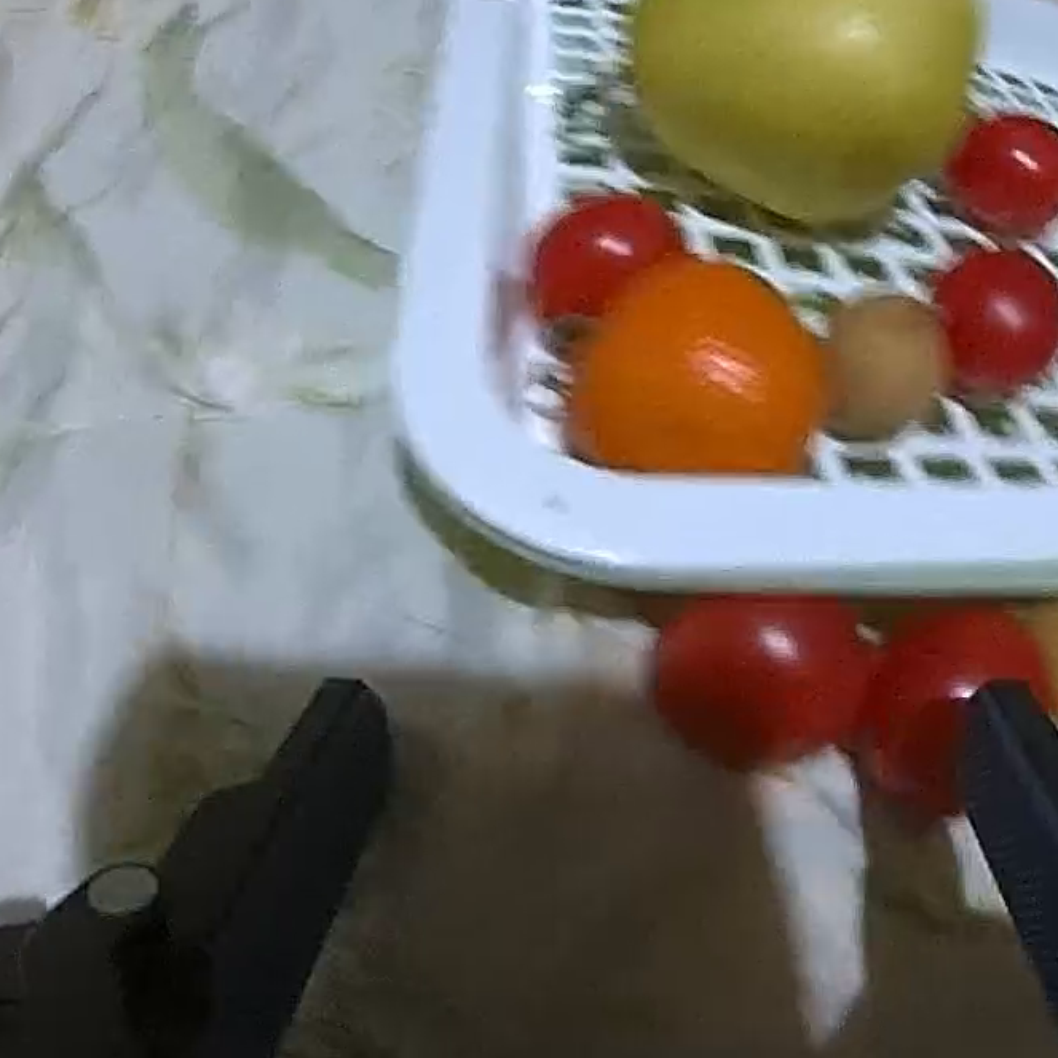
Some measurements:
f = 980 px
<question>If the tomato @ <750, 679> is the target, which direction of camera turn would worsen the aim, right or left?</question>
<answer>left</answer>
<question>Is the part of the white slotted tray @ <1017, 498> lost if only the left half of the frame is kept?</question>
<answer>yes</answer>
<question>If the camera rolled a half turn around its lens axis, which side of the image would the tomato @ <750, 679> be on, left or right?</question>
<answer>left</answer>
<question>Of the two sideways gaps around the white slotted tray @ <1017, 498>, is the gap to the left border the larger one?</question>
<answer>yes</answer>
